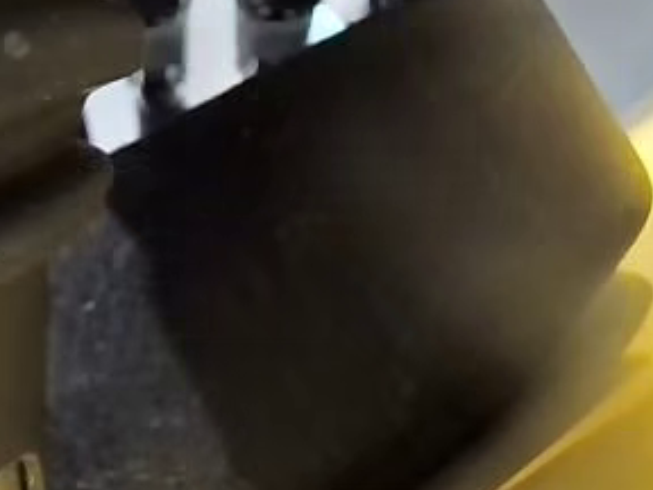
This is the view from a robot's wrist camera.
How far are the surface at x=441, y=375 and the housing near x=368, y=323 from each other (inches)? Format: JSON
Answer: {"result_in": 0.5}
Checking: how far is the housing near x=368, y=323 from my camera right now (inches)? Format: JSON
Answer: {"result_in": 3.8}
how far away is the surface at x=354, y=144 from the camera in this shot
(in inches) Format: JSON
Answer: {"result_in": 3.6}
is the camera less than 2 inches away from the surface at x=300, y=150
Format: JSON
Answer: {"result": false}
